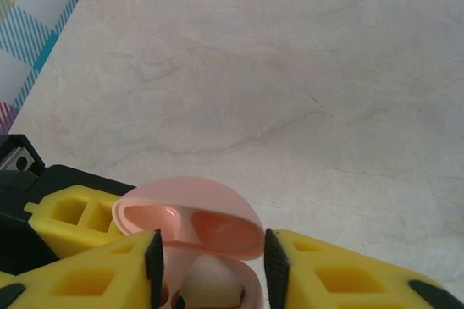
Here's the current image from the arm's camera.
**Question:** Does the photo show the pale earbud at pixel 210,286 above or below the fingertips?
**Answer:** below

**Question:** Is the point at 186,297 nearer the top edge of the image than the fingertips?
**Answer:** no

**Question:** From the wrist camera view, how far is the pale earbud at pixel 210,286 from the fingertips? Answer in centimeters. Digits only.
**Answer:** 1.1

